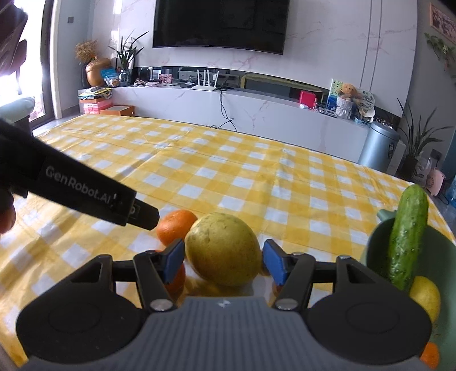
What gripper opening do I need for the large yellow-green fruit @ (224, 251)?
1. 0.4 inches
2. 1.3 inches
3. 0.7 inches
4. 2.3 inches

4.

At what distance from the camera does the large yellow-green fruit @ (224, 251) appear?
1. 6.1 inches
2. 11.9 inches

1.

